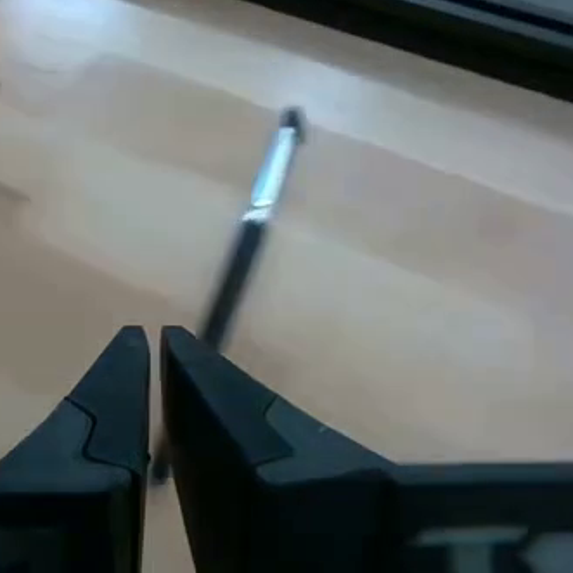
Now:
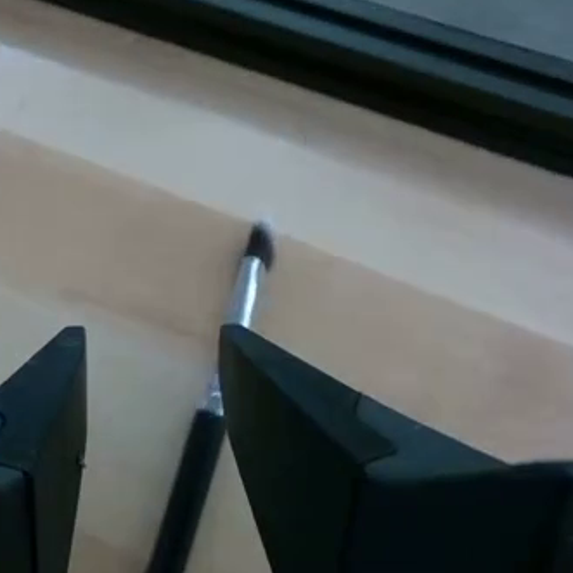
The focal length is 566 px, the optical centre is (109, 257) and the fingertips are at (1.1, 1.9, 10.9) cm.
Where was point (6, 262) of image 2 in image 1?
[102, 131]
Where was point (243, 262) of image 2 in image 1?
[280, 131]
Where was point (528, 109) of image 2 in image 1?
[524, 39]
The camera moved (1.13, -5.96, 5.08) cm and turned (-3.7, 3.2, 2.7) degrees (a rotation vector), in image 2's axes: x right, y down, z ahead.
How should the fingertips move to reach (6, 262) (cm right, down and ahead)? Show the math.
Match in image 1: (102, 131)
Lens distortion: small
Without the rotation = (102, 131) rotated by (3.7, -3.2, -2.7) degrees = (63, 93)
Disparity in y = 93 - 262 = -169 px
Pixels from centre = 93 - 257 = -164 px
Depth = (focal length * move down - pixels from centre * move ahead) / disparity = (566 * (-5.96) - (-164) * 5.08) / (-169) = (-3373.36 - (-833.12)) / (-169) = -2540.24 / (-169) = 15.0 cm
Right of the camera = (x - centre x) * depth / focal length = (6 - 109) * 15.0 / 566 = -2.7 cm
Down from the camera = (y - centre y) * depth / focal length = (262 - 257) * 15.0 / 566 = 0.1 cm
Offset = (right, down, depth) - fingertips = (-2.7, 0.1, 15.0) - (1.1, 1.9, 10.9) = (-3.8, -1.8, 4.1) cm
Would the fingertips close on that exact spot? no
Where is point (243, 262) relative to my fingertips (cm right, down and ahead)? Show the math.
Match in image 1: (280, 131)
Lens distortion: small
Without the rotation = (280, 131) rotated by (3.7, -3.2, -2.7) degrees = (242, 87)
Disparity in y = 87 - 262 = -175 px
Pixels from centre = 87 - 257 = -170 px
Depth = (focal length * move down - pixels from centre * move ahead) / disparity = (566 * (-5.96) - (-170) * 5.08) / (-175) = (-3373.36 - (-863.6)) / (-175) = -2509.76 / (-175) = 14.3 cm
Right of the camera = (x - centre x) * depth / focal length = (243 - 109) * 14.3 / 566 = 3.4 cm
Down from the camera = (y - centre y) * depth / focal length = (262 - 257) * 14.3 / 566 = 0.1 cm
Offset = (right, down, depth) - fingertips = (3.4, 0.1, 14.3) - (1.1, 1.9, 10.9) = (2.3, -1.8, 3.4) cm
Would the fingertips close on that exact spot? no
